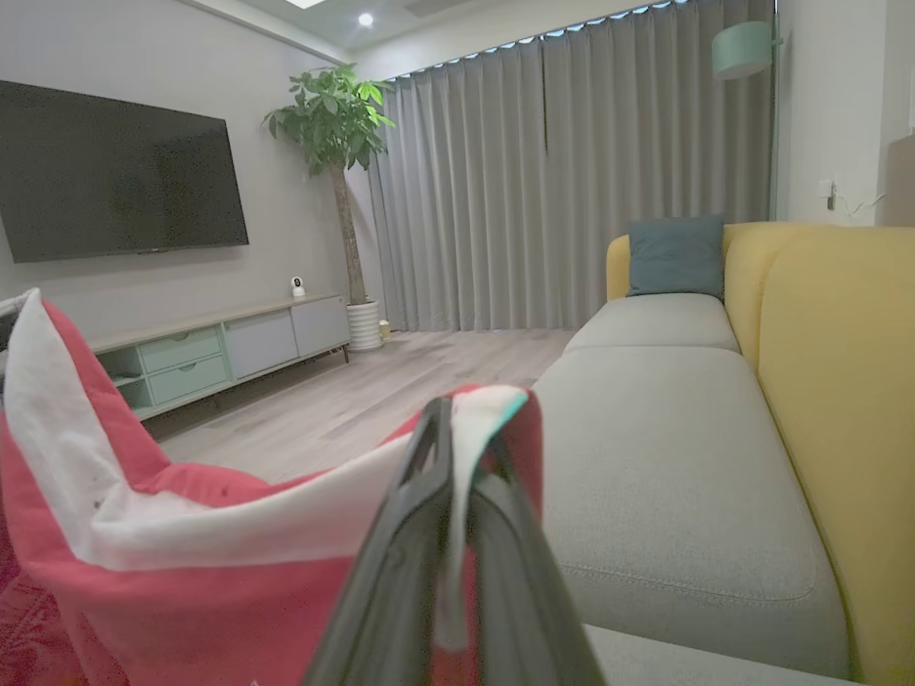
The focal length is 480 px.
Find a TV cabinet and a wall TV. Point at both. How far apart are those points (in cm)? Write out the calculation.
TV cabinet: pixel (237, 348), depth ≈ 257.6 cm
Wall TV: pixel (110, 179), depth ≈ 222.6 cm
Gap across the image ≈ 90.5 cm
Depth gap = 257.6 − 222.6 = 35.0 cm
Straight-line distance = √(gap across the image² + depth gap²) = √(90.5² + 35.0²) = 97.0 cm
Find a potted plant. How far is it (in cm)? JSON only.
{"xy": [334, 129], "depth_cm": 325.9}
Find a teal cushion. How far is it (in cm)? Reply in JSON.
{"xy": [675, 256], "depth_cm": 248.5}
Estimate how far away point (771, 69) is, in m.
2.902
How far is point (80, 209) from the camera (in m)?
2.111
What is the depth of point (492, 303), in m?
4.002
